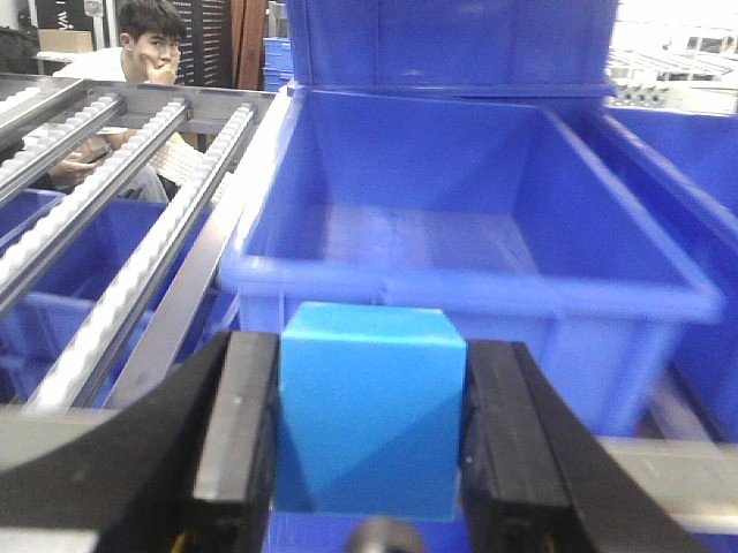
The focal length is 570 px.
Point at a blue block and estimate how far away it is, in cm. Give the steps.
Pixel: (369, 408)
Endpoints: (364, 514), (375, 308)
Apparent span = sqrt((375 - 364)^2 + (514 - 308)^2) = 206 px
Physical span ≈ 3.9 cm
Depth = focal length * physical span / apparent span = 570 * 3.9 / 206 = 10.8 cm
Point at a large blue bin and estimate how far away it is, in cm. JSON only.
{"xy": [461, 247], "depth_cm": 74.2}
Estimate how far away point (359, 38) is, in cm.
80.1
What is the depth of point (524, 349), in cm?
11.6
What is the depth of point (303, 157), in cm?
71.2
